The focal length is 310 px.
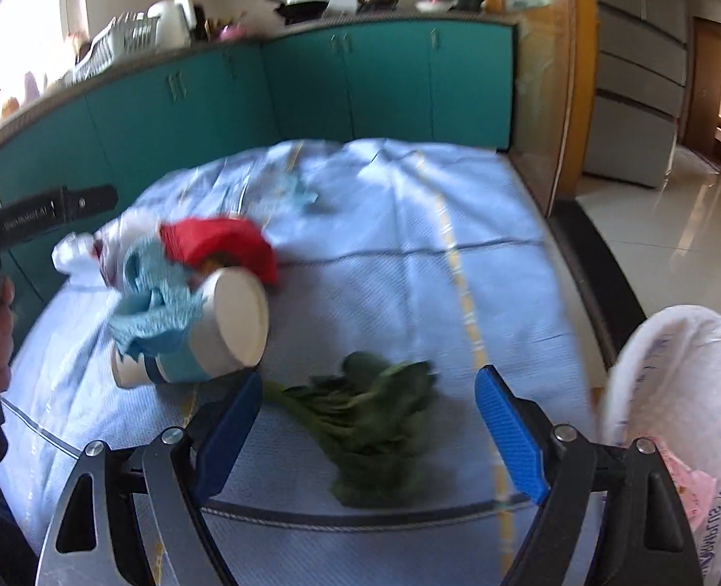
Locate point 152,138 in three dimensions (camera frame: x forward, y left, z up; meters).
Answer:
(0.731, 0.658, 0.478)

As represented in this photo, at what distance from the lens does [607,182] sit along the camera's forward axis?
125.7cm

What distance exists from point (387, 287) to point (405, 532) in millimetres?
141

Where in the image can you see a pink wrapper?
[685, 482]

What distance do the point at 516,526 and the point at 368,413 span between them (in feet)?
0.27

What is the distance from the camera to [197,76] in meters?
0.85

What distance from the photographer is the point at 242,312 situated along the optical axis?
155 millimetres

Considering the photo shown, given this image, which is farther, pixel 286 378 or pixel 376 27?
pixel 376 27

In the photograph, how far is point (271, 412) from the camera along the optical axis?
0.15m

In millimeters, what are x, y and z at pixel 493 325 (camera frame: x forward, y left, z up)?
(166, -76, -19)

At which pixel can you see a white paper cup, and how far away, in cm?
[224, 324], 13.8 cm

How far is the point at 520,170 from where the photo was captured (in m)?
1.33

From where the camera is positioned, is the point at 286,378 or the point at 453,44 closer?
the point at 286,378

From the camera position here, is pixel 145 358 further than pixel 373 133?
No

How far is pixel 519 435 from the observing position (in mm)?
74

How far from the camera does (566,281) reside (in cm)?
82.9

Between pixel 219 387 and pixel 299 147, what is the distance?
1.063 ft

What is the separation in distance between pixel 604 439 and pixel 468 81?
1.65m

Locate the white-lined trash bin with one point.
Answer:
[706, 416]

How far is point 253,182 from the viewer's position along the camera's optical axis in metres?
0.32

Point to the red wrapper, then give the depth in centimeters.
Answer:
(218, 243), 17.1 centimeters
